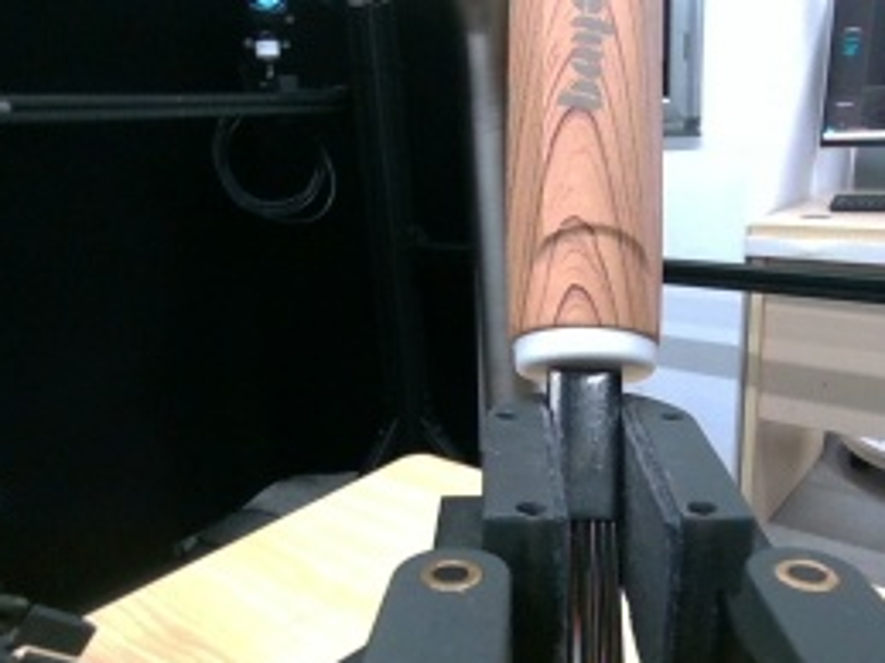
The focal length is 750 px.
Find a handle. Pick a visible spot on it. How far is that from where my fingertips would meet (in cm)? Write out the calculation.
Where the fingertips would meet: at (576, 453), depth: about 11.2 cm
Handle: at (582, 169), depth: about 10.8 cm
Forward = object depth - fingertip depth = 10.8 - 11.2 = -0.4 cm
Right of the fingertips: about 0.1 cm
Down from the fingertips: about -4.2 cm
Distance = sqrt(forward^2 + right^2 + down^2) = sqrt((-0.4)^2 + 0.1^2 + (-4.2)^2) = 4.2 cm
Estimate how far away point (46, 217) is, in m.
1.29
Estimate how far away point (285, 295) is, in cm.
170.8
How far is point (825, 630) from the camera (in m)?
0.06
